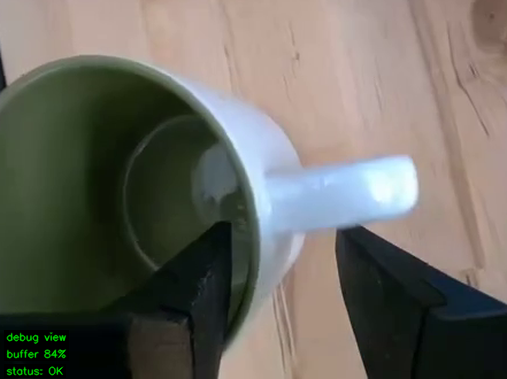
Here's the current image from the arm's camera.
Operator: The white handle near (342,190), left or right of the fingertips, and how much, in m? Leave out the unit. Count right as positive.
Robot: 0.012
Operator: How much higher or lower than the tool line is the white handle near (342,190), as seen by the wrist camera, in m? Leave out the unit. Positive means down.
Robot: -0.020
